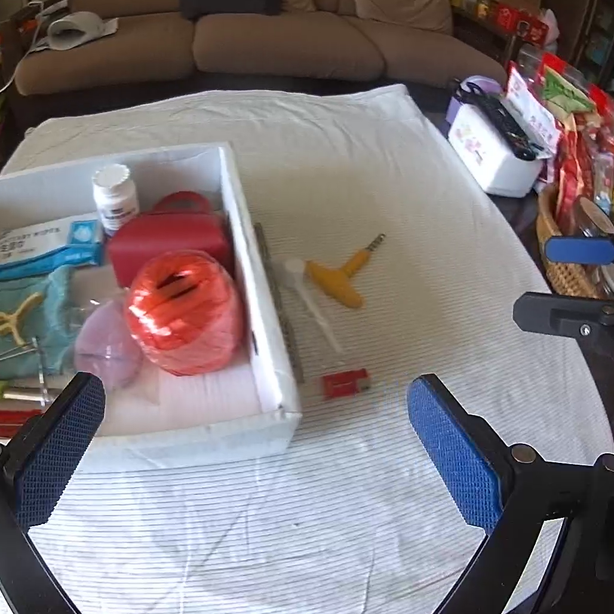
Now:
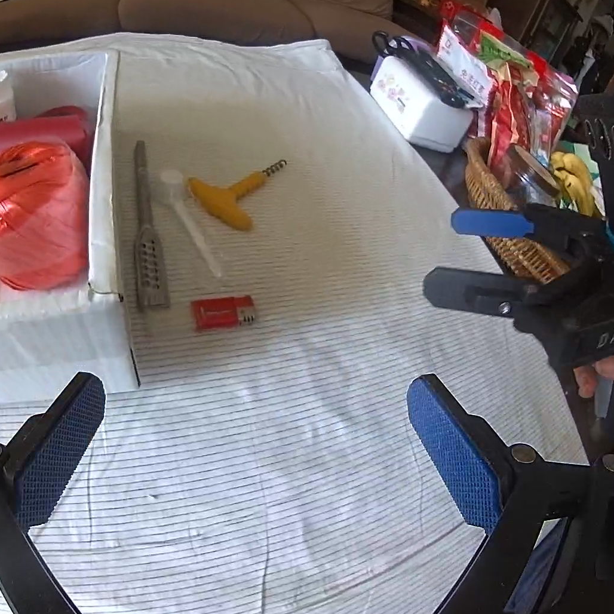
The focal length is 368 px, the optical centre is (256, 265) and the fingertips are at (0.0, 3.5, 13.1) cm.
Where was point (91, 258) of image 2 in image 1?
[277, 383]
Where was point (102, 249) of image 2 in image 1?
[284, 378]
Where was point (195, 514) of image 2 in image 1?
[323, 535]
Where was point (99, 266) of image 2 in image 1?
[285, 392]
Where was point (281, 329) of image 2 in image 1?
[389, 393]
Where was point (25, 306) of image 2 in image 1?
[237, 424]
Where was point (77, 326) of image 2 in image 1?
[268, 430]
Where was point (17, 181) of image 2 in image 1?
[184, 302]
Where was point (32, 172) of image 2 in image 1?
[196, 294]
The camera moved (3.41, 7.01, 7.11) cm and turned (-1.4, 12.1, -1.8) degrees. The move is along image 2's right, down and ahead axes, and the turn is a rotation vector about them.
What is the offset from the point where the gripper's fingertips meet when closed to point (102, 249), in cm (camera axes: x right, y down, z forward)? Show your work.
Match in image 1: (284, 378)
Lens distortion: small
Without the rotation = (284, 378) rotated by (1.4, -12.1, 1.8) degrees = (203, 369)
Shift in y = 369 − 249 = 120 px
Pixels from centre = 369 − 265 = 104 px
Depth = (focal length × move down − pixels from centre × move ahead) / shift = (368 × 7.01 − 104 × 7.11) / 120 = (2579.68 − 739.44) / 120 = 1840.24 / 120 = 15.3 cm
Right of the camera ≈ -6.8 cm
Down from the camera ≈ -0.7 cm
Offset = (right, down, depth) − fingertips = (-6.8, -0.7, 15.3) − (0.0, 3.5, 13.1) = (-6.8, -4.2, 2.2) cm
Between the fingers? no
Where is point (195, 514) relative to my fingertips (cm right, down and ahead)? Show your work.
Match in image 1: (323, 535)
Lens distortion: too large to triangulate
Depth ≈ 18.1 cm
Right of the camera ≈ -3.7 cm
Down from the camera ≈ 14.8 cm
Offset = (right, down, depth) − fingertips = (-3.7, 14.8, 18.1) − (0.0, 3.5, 13.1) = (-3.7, 11.3, 5.0) cm
Between the fingers? no
